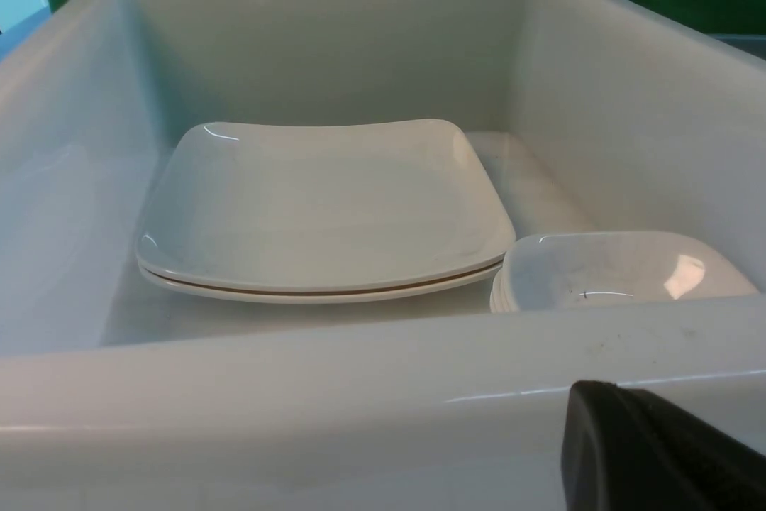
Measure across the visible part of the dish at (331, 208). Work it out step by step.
Real size ≈ 24.2 cm
Opposite edges: (147, 209), (501, 204)
Size in the image = sqrt((501 - 147)^2 + (209 - 204)^2) = 354 px
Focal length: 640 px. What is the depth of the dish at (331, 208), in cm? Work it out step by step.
Distance = focal length * real size / size in the image = 640 * 24.2 / 354 = 43.8 cm
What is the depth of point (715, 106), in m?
0.346
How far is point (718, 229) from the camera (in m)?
0.350
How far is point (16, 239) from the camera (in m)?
0.277
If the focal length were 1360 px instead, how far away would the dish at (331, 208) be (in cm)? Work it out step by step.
Distance = focal length * real size / size in the image = 1360 * 24.2 / 354 = 93.0 cm
